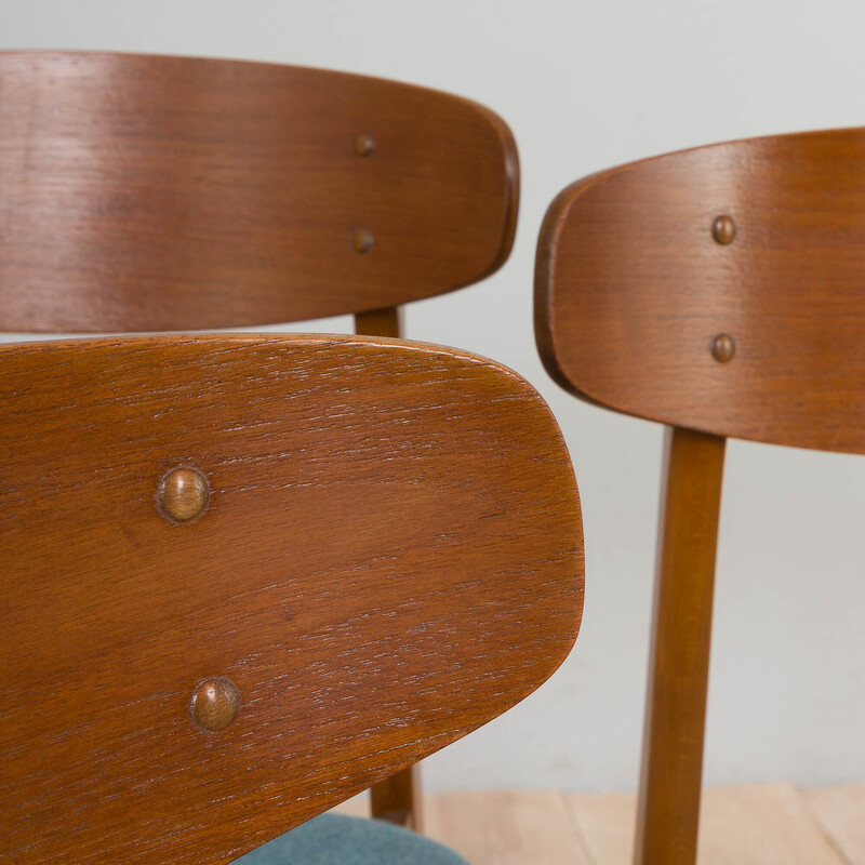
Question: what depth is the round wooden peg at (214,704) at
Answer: 404 mm.

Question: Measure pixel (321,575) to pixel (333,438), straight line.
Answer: 33 mm.

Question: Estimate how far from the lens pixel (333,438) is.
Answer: 399 mm.

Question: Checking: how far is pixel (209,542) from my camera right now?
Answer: 399 mm.

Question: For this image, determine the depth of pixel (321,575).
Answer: 407 mm.

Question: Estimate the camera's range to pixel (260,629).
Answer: 406 mm.

